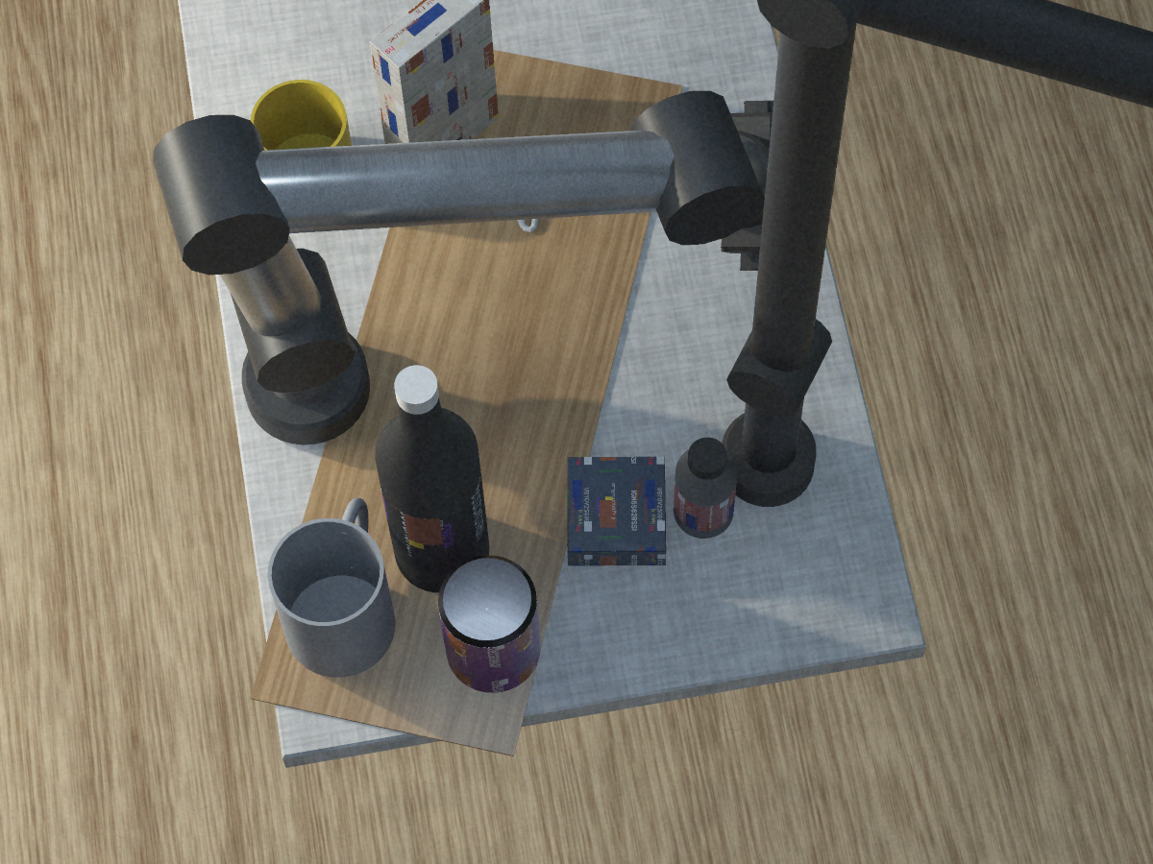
Operator: How far do you reckon the box @ (616,511) is from the mug @ (332,589)?
Robot: ~0.23 metres.
Operator: Can you tell if the mug @ (332,589) is closer to the camera than the spot at (1070,93)?
Robot: Yes.
Operator: What depth does the camera see the box @ (616,511) at?
Robot: ~2.14 metres.
Operator: Need depth of the bottle @ (704,489) from the camera.
Robot: ~2.09 metres.
Operator: i need the depth for the spot at (288,539)
Robot: ~2.05 metres.
Operator: The spot at (537,282) is how far from the camera?
Robot: ~2.26 metres.
Operator: Kindly provide the distance between the bottle @ (704,489) and the spot at (325,323).
Robot: ~0.32 metres.
Operator: Estimate the camera's range to the spot at (1112,438).
Robot: ~3.10 metres.
